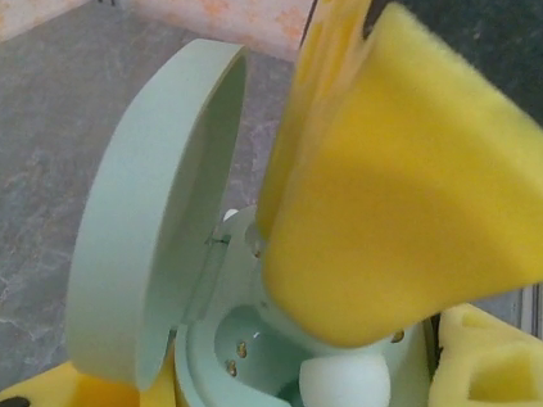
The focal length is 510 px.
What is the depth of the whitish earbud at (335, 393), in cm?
6.7
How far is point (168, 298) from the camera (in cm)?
7.1
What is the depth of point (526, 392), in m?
0.066
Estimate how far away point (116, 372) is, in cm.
6.0
